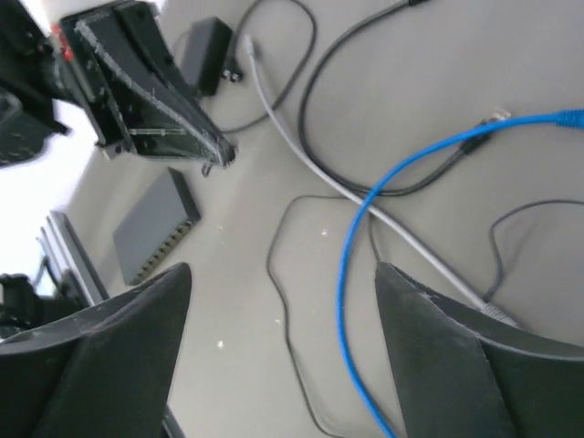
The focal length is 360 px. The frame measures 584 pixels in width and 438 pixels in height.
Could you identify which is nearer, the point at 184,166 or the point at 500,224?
the point at 500,224

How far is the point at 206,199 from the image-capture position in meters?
0.490

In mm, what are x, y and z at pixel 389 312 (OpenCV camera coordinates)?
(34, 32, 126)

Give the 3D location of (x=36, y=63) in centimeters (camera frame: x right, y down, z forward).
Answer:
(-19.8, -12.4, 27.5)

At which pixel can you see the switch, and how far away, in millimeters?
(156,224), 507 millimeters

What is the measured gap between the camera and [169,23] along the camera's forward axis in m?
0.665

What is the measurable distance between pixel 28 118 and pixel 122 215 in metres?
0.340

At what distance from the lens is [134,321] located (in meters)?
0.092

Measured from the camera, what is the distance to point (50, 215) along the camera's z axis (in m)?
0.799

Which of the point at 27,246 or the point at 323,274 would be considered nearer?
the point at 323,274

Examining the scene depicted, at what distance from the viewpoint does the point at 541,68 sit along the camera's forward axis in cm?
28.1

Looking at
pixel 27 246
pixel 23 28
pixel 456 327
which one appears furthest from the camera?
pixel 27 246

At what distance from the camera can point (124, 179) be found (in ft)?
2.086

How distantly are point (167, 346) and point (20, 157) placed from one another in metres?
0.299

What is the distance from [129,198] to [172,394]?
1.093 feet

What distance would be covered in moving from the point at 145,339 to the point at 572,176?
11.68 inches

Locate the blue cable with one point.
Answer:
[344, 275]

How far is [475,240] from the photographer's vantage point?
28.4cm

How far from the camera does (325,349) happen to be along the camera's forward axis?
0.342 metres
